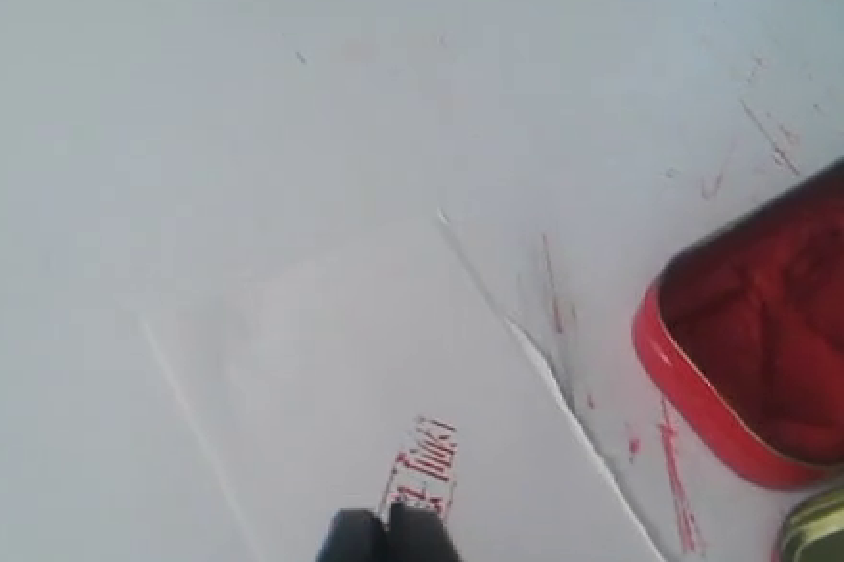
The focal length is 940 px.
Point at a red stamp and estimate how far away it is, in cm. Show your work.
Pixel: (421, 484)
Edges: (394, 463), (454, 481)
Size in the image = √((454 − 394)² + (481 − 463)²) = 63 px
True size ≈ 1.8 cm
Depth = focal length × true size / size in the image = 940 × 1.8 / 63 = 26.9 cm
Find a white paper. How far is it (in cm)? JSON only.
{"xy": [348, 380], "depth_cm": 28.6}
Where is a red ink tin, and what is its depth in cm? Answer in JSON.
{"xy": [808, 327], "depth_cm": 31.7}
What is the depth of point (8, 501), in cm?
25.1
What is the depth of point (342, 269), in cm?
30.6
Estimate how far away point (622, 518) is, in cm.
27.8
